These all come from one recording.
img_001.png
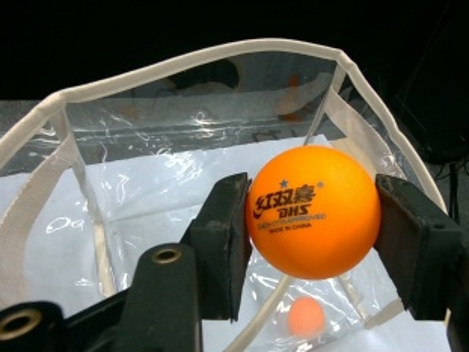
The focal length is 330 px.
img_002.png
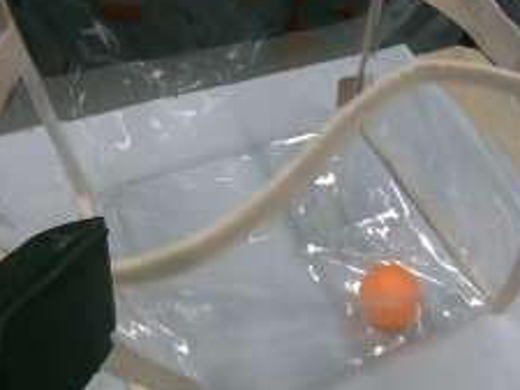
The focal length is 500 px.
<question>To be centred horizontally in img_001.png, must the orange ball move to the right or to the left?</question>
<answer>left</answer>
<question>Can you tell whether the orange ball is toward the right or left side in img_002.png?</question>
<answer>right</answer>
